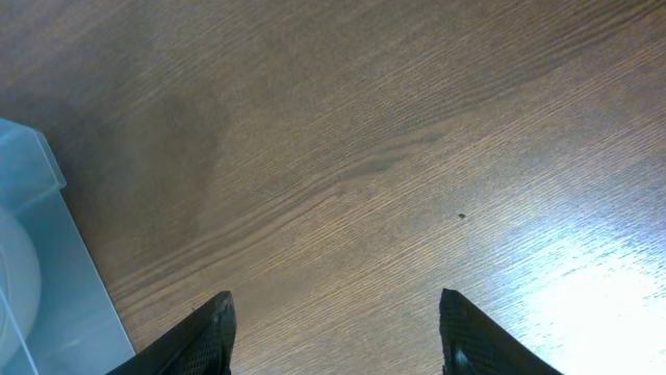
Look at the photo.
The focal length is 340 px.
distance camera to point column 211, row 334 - 7.8 centimeters
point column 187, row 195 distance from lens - 32.3 centimeters
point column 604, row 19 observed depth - 28.3 centimeters
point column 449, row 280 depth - 28.9 centimeters
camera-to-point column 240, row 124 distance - 32.0 centimeters
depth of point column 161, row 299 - 32.2 centimeters
